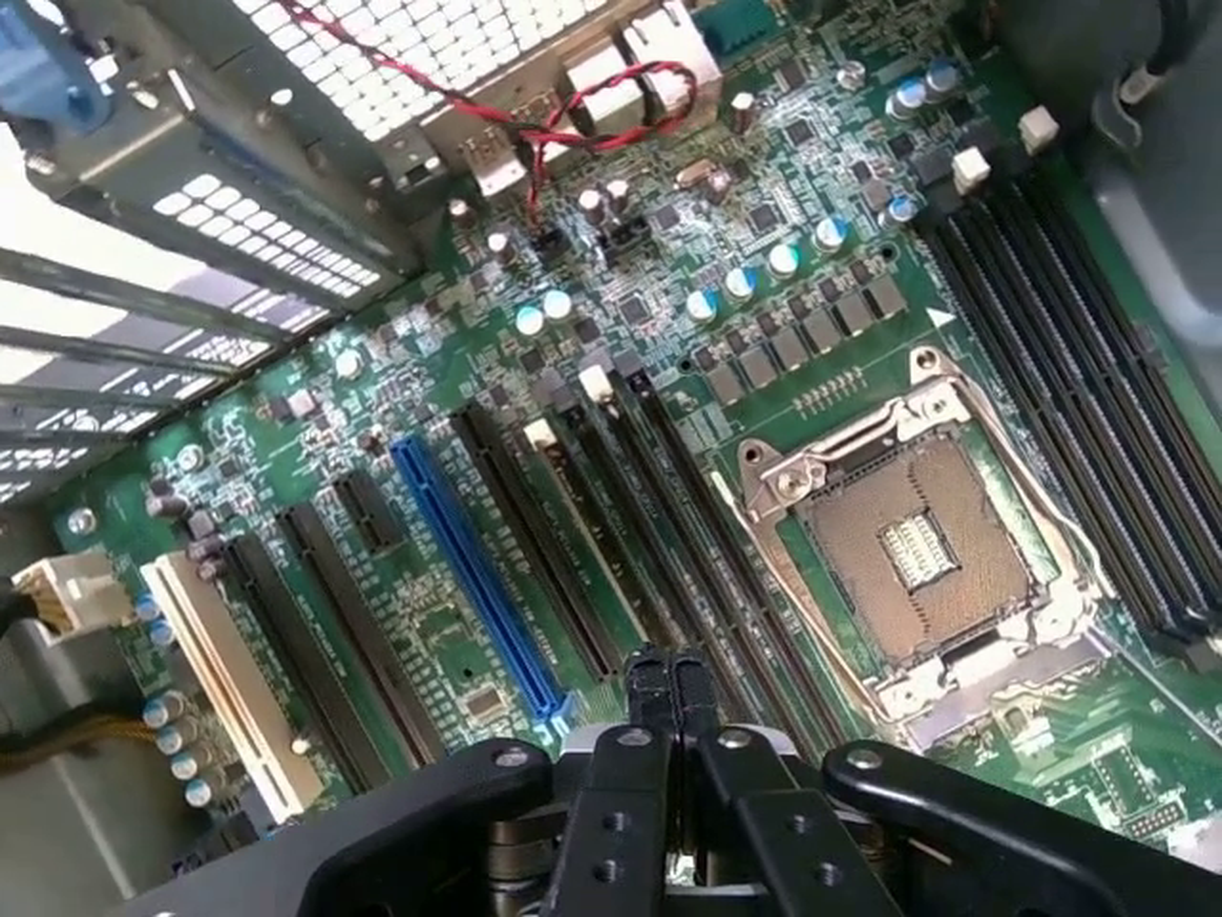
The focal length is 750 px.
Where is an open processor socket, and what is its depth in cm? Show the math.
Pixel: (917, 543)
Opposite edges: (848, 425), (1011, 683)
Apparent span = sqrt((1011 - 848)^2 + (683 - 425)^2) = 305 px
Physical span: about 8.4 cm
Distance from the camera = focal length * physical span / apparent span = 750 * 8.4 / 305 = 20.7 cm
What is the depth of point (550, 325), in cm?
22.4
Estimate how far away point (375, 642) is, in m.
0.227
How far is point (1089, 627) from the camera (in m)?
0.203
